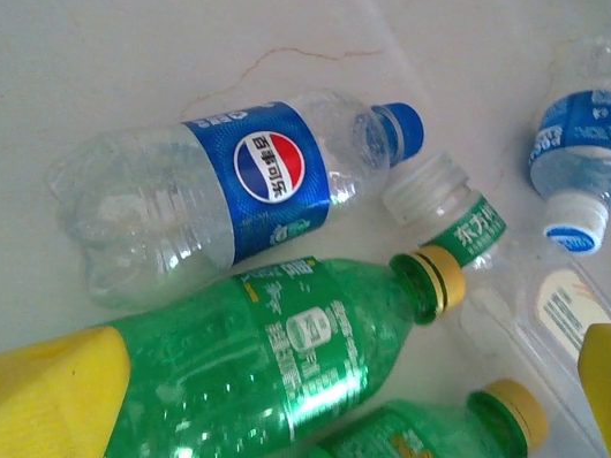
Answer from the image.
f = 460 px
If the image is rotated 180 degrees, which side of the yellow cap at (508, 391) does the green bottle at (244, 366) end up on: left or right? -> Right
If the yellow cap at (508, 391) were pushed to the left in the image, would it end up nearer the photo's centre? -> Yes
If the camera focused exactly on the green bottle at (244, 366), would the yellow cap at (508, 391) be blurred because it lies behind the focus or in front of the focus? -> Behind the focus
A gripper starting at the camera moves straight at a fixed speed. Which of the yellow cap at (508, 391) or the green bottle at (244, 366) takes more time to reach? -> The yellow cap
